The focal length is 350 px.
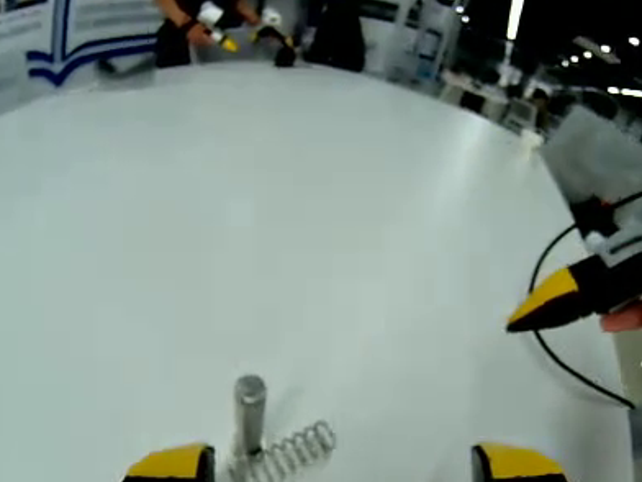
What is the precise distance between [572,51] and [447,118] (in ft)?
18.776

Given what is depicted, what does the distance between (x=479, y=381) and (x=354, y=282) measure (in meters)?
0.115

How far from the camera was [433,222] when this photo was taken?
14.48 inches

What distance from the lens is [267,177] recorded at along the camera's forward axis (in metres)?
0.374

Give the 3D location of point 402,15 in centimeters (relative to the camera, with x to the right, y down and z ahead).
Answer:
(44.8, -134.8, 170.2)

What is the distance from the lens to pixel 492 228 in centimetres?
39.3

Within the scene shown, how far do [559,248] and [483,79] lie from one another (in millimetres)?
5689

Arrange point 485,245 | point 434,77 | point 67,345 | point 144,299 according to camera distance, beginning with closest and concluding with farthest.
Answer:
point 67,345
point 144,299
point 485,245
point 434,77

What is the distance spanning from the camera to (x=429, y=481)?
0.138 meters

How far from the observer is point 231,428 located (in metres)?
0.147

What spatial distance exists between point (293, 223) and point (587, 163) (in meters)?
1.181

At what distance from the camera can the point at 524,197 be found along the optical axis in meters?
0.540

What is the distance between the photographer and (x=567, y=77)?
4.370 meters

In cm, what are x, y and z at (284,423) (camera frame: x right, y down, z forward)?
(-1.9, 9.0, 15.5)

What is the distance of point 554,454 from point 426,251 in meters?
0.209

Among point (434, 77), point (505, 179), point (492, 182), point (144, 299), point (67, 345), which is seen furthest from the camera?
point (434, 77)

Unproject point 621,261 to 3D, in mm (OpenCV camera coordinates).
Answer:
(164, 5, 138)

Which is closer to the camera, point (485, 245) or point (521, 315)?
point (521, 315)

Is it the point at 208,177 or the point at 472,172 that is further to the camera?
the point at 472,172

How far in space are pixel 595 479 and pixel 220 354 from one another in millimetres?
262

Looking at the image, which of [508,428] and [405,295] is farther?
[405,295]

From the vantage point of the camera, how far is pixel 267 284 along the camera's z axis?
0.237m

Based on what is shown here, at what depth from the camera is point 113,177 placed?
32.4cm
